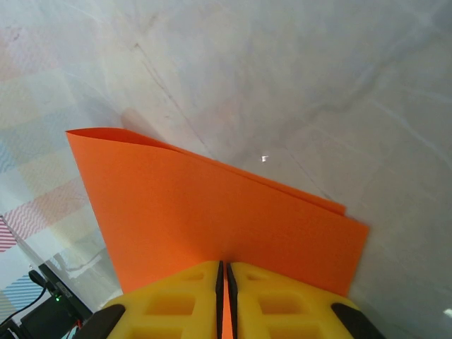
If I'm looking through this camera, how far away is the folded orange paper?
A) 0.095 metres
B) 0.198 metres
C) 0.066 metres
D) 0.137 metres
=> A) 0.095 metres
